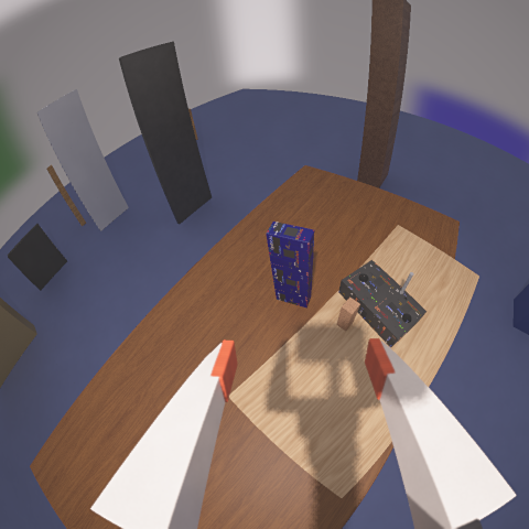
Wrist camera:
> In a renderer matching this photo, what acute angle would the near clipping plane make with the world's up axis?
50 deg
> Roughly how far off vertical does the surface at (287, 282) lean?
0 deg
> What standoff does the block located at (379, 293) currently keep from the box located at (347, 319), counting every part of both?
24 millimetres
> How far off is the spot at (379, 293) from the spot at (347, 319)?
97 millimetres
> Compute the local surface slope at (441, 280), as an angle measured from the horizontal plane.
0 deg
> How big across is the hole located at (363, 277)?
23 millimetres
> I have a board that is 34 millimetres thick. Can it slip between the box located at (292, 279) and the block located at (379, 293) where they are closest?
yes
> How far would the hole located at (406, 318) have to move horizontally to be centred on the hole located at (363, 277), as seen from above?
130 millimetres
